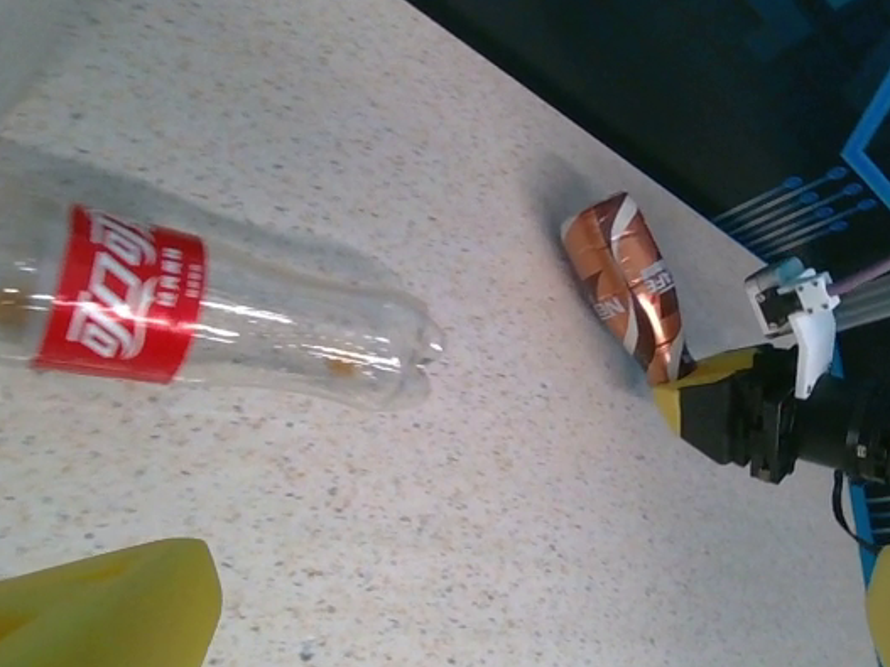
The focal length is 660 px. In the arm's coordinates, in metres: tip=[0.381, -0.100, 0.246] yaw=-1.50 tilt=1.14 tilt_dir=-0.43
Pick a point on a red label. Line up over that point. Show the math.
Red label: at (124, 291)
Going straight down, the gripper lands at: (99, 618)
Gap right in the picture ≈ -0.034 m, ignoring height (the point only appears right of the landing spot because of the viewpoint)
Gap up in the picture ≈ 0.102 m
Picture right, in the arm's axes = (cos(yaw), sin(yaw)) = (cos(-1.50), sin(-1.50)) = (0.071, -0.997)
Picture up, in the arm's axes = (-sin(yaw), cos(yaw)) = (0.997, 0.071)
Move = gap right · picture right + gap up · picture up = -0.034 · (0.071, -0.997) + 0.102 · (0.997, 0.071) = (0.099, 0.041) m
Goal = tip + move = (0.381, -0.100) + (0.099, 0.041) = (0.480, -0.059) m
Length of the move = √(0.099² + 0.041²) = 0.107 m
Lined up before the move (within 0.02 m)? 0.107 ≥ 0.02, so no
